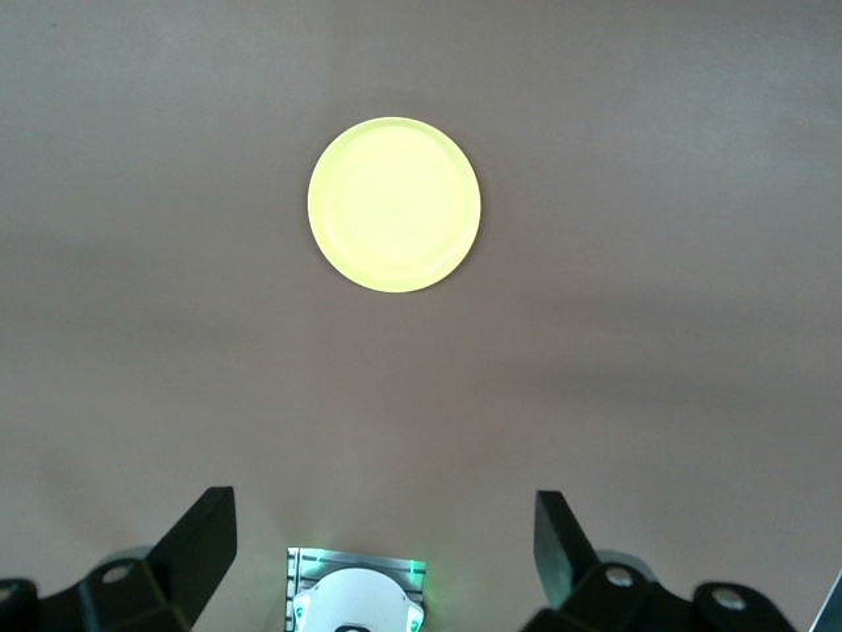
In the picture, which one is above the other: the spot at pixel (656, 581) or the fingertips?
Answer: the fingertips
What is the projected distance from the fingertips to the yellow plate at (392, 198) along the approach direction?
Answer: 415 mm
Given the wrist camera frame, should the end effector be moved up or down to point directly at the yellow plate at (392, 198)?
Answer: up
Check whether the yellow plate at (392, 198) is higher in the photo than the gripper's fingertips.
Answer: yes
